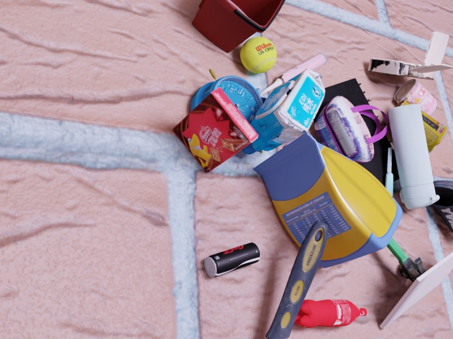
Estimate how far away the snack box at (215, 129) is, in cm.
74.2
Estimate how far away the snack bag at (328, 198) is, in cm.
80.6
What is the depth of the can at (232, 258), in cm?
74.1
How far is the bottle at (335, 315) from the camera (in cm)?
80.6
